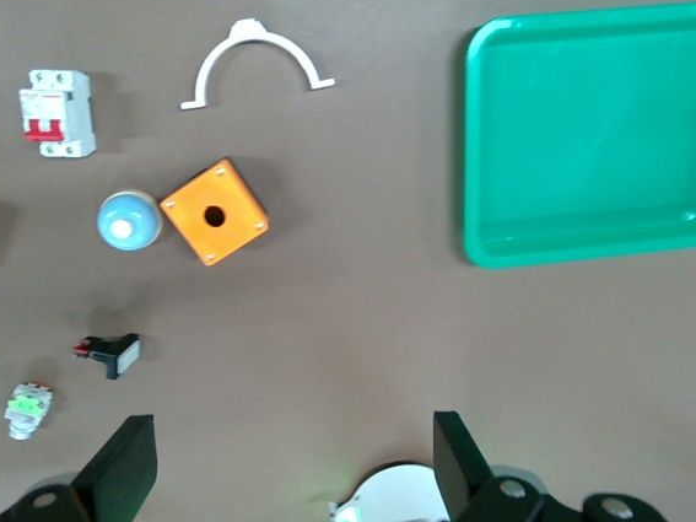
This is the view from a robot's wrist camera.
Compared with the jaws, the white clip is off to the left.
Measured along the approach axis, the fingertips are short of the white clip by 32.1 centimeters.
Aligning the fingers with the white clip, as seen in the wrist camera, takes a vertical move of 23.3 centimeters up.
